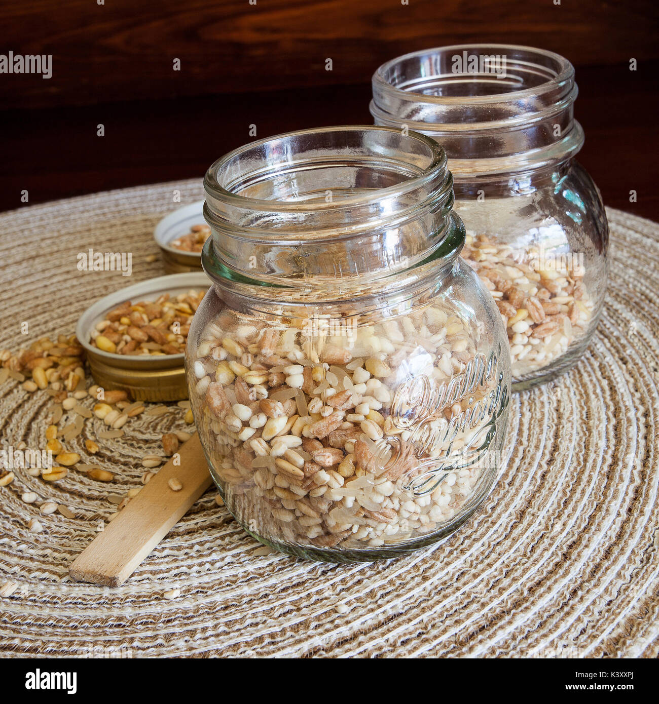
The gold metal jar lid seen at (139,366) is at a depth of 465 millimetres.
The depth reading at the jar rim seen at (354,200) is 345 millimetres.
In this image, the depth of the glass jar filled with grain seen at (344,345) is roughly 357 millimetres.
